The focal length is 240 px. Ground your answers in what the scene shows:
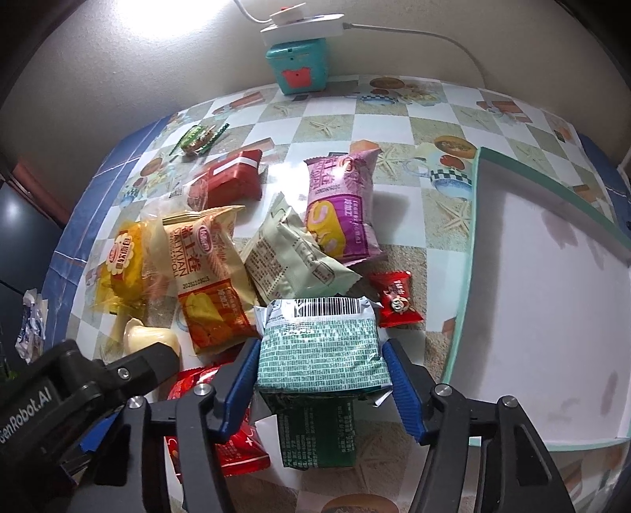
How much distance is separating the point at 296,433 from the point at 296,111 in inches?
13.49

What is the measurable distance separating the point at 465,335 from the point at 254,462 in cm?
15.0

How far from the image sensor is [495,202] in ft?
0.549

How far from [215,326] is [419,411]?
0.125m

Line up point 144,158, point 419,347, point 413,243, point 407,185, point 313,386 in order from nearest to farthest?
point 313,386, point 419,347, point 413,243, point 407,185, point 144,158

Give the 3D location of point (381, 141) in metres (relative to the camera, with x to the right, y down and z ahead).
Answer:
(0.064, -0.141, 0.217)

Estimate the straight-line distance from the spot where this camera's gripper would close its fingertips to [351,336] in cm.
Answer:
2.7

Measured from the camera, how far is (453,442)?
4.8 centimetres

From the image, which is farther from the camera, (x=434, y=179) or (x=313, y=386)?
(x=434, y=179)

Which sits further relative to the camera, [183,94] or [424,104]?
[183,94]

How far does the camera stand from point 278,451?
130mm

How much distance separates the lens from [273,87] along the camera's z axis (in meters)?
0.319

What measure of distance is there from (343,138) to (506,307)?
22.2 cm

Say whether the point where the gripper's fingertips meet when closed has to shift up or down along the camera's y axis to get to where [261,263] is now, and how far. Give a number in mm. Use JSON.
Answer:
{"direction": "up", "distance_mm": 46}

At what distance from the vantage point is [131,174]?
304 mm

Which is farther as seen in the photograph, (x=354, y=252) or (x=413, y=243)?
(x=413, y=243)

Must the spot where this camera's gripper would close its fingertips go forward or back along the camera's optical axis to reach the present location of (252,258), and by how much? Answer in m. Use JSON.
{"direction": "forward", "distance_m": 0.032}

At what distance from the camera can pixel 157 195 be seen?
25.4 cm

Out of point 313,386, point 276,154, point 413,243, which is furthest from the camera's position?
point 276,154

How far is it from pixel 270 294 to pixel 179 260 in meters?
0.066

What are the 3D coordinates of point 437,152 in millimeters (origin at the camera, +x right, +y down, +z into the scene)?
(120, -127, 201)

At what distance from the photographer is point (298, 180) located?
0.213 m

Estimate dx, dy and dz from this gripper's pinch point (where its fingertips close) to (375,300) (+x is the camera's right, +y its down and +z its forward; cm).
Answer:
(3.6, -2.2, 3.0)

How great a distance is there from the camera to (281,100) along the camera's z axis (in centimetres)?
29.2

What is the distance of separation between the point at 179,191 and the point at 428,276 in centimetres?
20.5

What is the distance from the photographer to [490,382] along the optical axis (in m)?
0.121

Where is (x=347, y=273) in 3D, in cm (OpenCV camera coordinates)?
(1.5, -0.2, 13.1)
